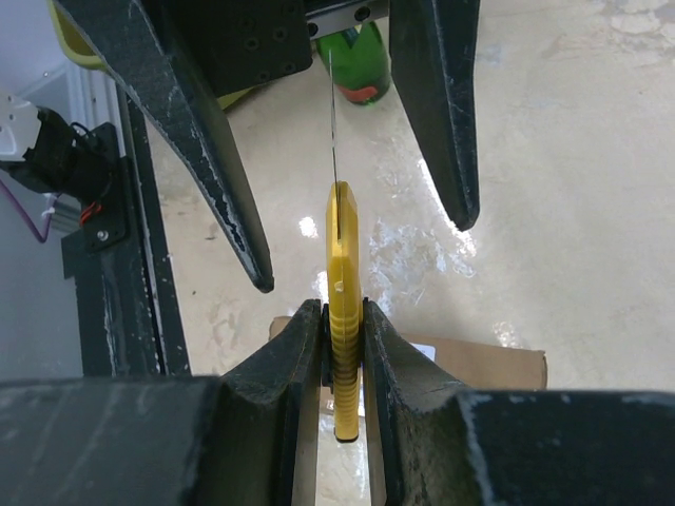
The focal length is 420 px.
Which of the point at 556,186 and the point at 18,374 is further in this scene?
the point at 18,374

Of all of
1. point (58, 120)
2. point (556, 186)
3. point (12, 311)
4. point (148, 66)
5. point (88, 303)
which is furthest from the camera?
point (12, 311)

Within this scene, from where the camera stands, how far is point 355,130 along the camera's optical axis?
0.489 meters

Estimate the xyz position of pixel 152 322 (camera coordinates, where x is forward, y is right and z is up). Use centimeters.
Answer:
(51.3, -24.0, -7.8)

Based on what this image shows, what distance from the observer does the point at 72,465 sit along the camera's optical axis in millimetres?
30

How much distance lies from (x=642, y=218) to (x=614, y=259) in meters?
0.046

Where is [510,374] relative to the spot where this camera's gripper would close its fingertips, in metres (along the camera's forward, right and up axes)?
(0.161, 0.126, -0.069)

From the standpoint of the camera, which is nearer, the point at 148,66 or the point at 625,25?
the point at 148,66

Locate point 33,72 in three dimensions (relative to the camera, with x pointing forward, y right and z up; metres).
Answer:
(0.709, -0.541, 0.324)

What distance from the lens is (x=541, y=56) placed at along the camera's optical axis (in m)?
0.439

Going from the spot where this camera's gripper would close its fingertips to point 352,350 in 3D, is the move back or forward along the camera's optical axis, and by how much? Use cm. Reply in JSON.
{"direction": "back", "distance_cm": 2.9}

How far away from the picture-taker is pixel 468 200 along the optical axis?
118mm

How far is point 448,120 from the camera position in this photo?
4.31 inches

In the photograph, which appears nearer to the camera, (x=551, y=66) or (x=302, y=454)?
(x=302, y=454)

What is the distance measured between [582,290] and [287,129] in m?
0.377

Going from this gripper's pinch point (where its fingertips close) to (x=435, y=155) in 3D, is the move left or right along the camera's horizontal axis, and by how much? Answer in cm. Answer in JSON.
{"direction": "right", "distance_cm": 2.8}

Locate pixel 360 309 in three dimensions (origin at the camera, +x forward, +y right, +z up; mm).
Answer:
(120, 4, -14)

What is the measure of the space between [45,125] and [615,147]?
60.6 cm

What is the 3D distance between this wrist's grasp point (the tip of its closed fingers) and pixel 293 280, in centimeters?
32.3

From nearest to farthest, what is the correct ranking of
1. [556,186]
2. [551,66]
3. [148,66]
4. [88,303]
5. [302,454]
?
[302,454]
[148,66]
[556,186]
[551,66]
[88,303]

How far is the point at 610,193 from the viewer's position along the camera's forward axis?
385 mm

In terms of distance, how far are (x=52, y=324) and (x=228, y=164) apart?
23.14 inches

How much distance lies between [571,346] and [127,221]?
0.547m

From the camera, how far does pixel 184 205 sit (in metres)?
0.545

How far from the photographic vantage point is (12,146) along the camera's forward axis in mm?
431

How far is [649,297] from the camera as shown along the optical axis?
1.165 ft

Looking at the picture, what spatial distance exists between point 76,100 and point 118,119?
0.110 m
